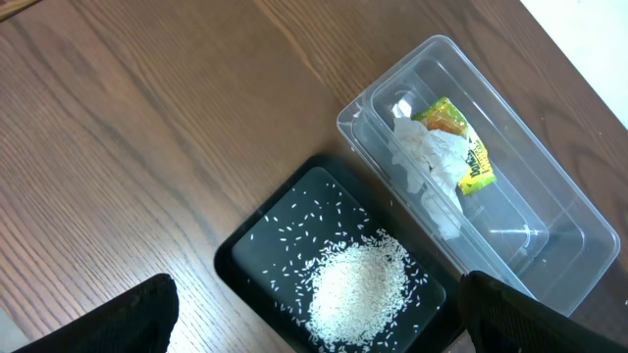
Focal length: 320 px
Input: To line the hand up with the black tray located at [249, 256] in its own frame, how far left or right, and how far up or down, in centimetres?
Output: Move 8.1 centimetres to the left and 18.7 centimetres down.
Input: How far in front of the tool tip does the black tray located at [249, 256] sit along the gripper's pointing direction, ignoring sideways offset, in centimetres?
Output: That'd be 23.7 centimetres.
